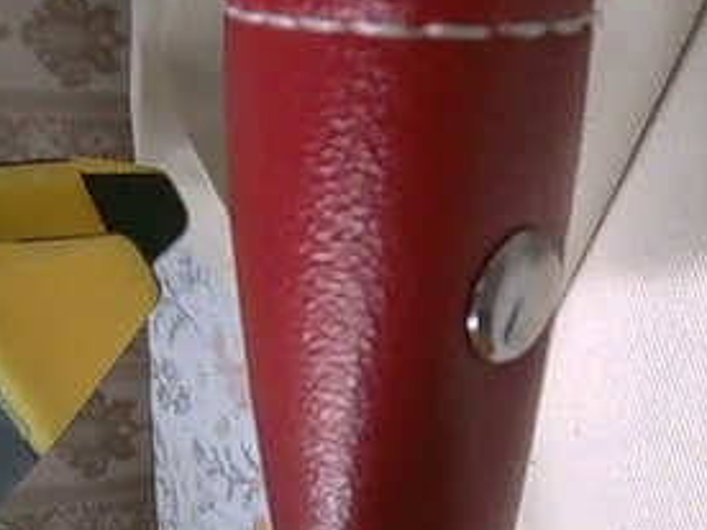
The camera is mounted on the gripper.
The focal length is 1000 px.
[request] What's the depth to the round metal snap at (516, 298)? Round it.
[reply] 0.05 m
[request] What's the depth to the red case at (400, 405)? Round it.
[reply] 0.05 m
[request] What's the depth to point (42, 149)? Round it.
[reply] 0.71 m
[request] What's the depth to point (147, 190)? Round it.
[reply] 0.25 m
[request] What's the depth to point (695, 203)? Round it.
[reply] 0.18 m
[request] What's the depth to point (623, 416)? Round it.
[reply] 0.22 m
